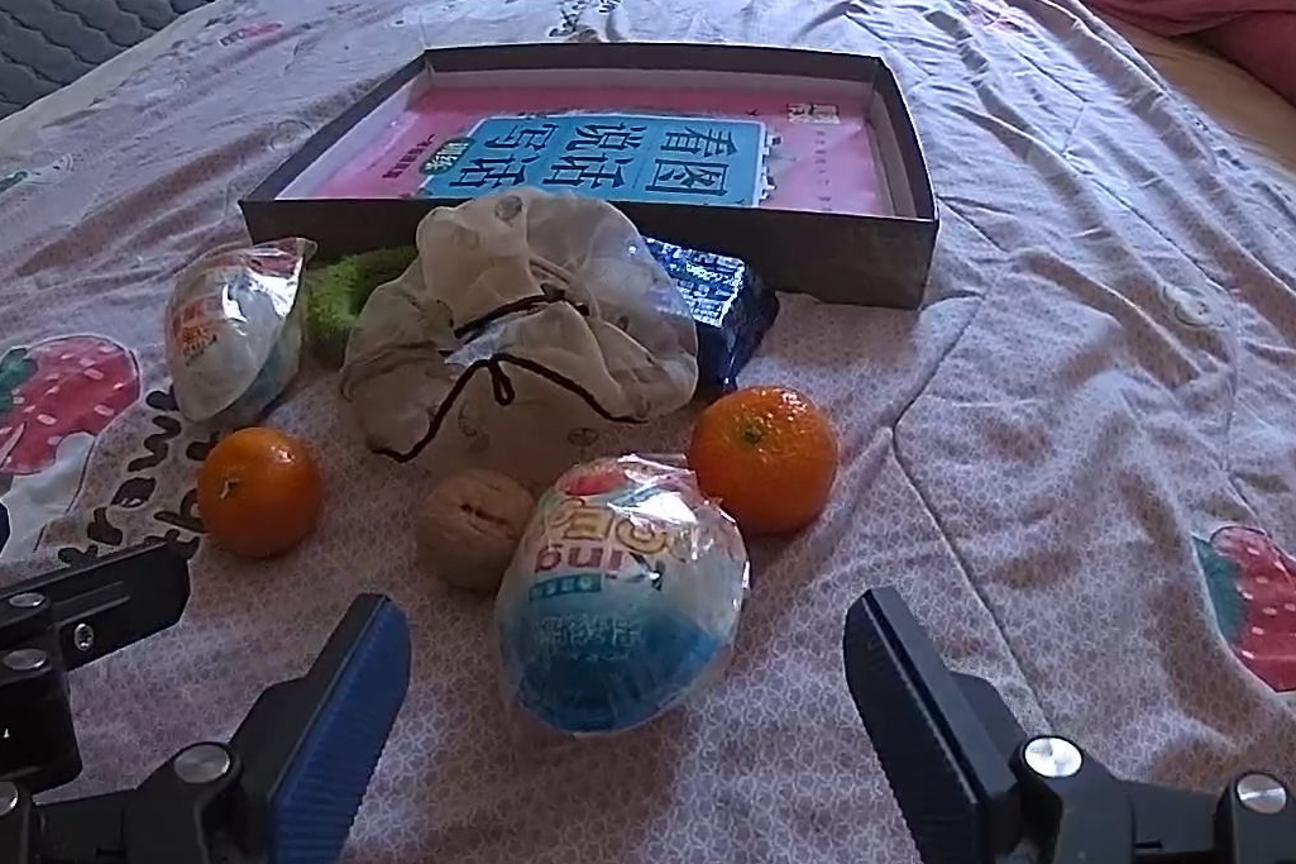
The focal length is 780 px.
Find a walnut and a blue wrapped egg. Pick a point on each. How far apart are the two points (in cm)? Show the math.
Walnut: at (473, 518), depth ≈ 18.8 cm
Blue wrapped egg: at (622, 612), depth ≈ 14.4 cm
Difference across the image ≈ 3.9 cm
Depth difference = 18.8 − 14.4 = 4.4 cm
Total distance = √(difference across the image² + depth difference²) = √(3.9² + 4.4²) = 5.9 cm
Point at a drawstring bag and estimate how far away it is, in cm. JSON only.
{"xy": [515, 340], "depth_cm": 19.3}
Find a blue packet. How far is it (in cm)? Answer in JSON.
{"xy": [717, 296], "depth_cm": 24.7}
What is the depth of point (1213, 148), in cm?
41.4
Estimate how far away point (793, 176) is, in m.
0.363
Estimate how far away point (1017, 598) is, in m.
0.182
